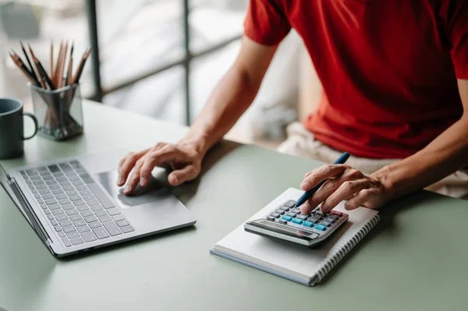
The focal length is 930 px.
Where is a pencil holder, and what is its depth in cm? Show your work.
Pixel: (58, 111)
Endpoints: (33, 85), (70, 137)
Span in pixels = sqrt((70 - 33)^2 + (137 - 85)^2) = 64 px
Actual span ≈ 12.0 cm
Depth = focal length * actual span / span in pixels = 930 * 12.0 / 64 = 174.4 cm
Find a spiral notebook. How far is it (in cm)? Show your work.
Pixel: (292, 253)
Endpoints: (210, 252), (377, 222)
Span in pixels = sqrt((377 - 210)^2 + (252 - 222)^2) = 170 px
Actual span ≈ 24.6 cm
Depth = focal length * actual span / span in pixels = 930 * 24.6 / 170 = 134.6 cm
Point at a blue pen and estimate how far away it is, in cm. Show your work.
Pixel: (320, 185)
Endpoints: (296, 206), (348, 153)
Span in pixels = sqrt((348 - 296)^2 + (206 - 153)^2) = 74 px
Actual span ≈ 11.5 cm
Depth = focal length * actual span / span in pixels = 930 * 11.5 / 74 = 144.5 cm
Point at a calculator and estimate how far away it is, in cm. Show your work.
Pixel: (297, 224)
Endpoints: (244, 225), (347, 220)
Span in pixels = sqrt((347 - 244)^2 + (225 - 220)^2) = 103 px
Actual span ≈ 15.2 cm
Depth = focal length * actual span / span in pixels = 930 * 15.2 / 103 = 137.2 cm
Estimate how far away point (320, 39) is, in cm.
185.1
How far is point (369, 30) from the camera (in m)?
1.73
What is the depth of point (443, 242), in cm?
139.8
